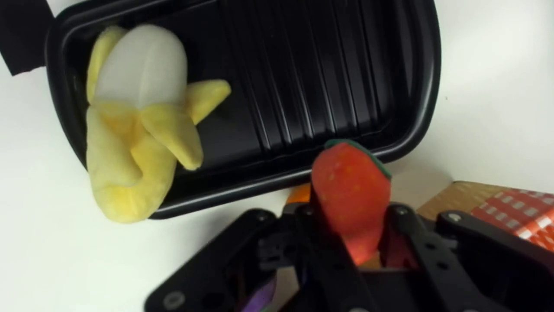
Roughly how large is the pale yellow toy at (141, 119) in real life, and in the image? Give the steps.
Real size ≈ 12.0 cm
Endpoints: (104, 213), (175, 36)
Size in the image = √((175 - 104)² + (213 - 36)²) = 191 px
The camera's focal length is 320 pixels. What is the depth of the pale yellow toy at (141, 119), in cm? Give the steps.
Depth = focal length · real size / size in the image = 320 · 12.0 / 191 = 20.1 cm
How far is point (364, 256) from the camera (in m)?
0.138
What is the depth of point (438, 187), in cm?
26.3
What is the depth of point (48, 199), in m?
0.271
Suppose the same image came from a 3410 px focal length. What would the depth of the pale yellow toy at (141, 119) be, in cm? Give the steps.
Depth = focal length · real size / size in the image = 3410 · 12.0 / 191 = 214.2 cm
